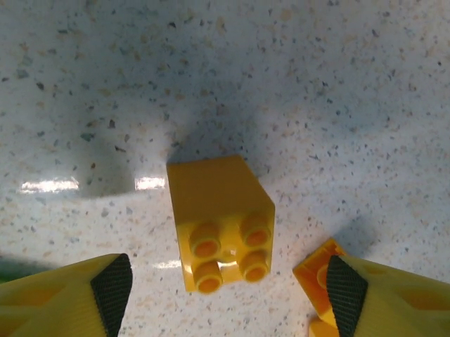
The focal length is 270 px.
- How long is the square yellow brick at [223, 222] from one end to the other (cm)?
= 4.8
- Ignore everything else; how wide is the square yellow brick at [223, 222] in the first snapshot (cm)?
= 3.1
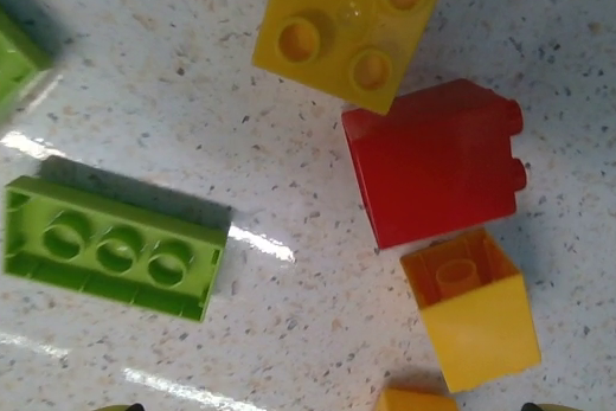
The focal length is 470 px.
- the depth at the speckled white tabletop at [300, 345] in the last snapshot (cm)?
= 18.1
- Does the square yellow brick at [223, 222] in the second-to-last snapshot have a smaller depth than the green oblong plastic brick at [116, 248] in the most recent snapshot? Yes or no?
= yes
